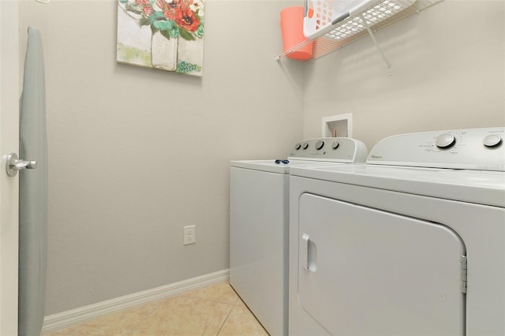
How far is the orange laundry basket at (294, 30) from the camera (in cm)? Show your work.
Edge pixels: (293, 6), (299, 60)
Actual size ≈ 38.6 cm
Size in pixels = √((299 − 293)² + (60 − 6)²) = 54 px
Focal length ≈ 240 px
Distance = focal length × actual size / size in pixels = 240 × 38.6 / 54 = 171.6 cm
